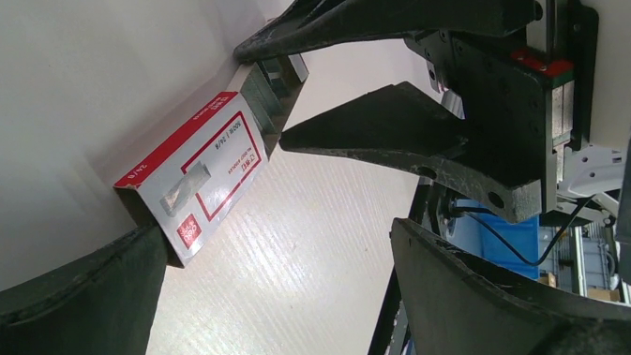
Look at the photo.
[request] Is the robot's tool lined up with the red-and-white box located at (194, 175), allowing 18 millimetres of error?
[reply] no
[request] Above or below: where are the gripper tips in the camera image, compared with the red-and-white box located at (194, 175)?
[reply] below
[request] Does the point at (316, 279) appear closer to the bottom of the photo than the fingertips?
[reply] yes
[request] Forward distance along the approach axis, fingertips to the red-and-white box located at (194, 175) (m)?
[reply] 0.018 metres
